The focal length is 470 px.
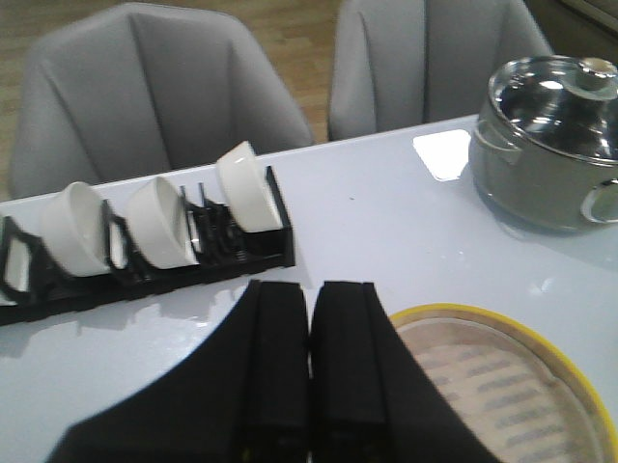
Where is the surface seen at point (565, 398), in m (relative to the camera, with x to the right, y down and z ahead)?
(0.224, 0.166, 0.418)

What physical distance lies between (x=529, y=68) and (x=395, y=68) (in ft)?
0.991

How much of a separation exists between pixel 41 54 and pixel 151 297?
43.5cm

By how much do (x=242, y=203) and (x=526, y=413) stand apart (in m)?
0.352

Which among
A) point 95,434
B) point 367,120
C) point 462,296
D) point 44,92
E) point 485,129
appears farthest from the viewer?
point 367,120

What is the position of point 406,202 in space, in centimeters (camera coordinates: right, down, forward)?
(14.5, -1.2, 71.4)

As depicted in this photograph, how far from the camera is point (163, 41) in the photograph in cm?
80.3

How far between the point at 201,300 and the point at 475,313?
12.86 inches

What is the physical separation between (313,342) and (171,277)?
517mm

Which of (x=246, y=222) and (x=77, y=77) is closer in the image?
(x=246, y=222)

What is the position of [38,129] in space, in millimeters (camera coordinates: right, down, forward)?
(-407, -120, 716)

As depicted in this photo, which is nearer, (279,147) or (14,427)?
(14,427)

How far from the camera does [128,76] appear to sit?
2.654 feet

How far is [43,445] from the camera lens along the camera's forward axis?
47.6 centimetres

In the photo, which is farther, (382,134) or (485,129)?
(382,134)

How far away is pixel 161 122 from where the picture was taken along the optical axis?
0.874 meters

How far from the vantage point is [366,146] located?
0.797 metres

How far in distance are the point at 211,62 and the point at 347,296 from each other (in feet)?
2.568

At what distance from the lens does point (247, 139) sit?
85.9 centimetres

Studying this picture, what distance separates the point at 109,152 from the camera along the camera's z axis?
0.822 m

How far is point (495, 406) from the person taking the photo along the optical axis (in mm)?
418

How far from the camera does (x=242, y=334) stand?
0.090 m

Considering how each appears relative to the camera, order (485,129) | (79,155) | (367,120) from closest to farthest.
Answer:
(485,129)
(79,155)
(367,120)
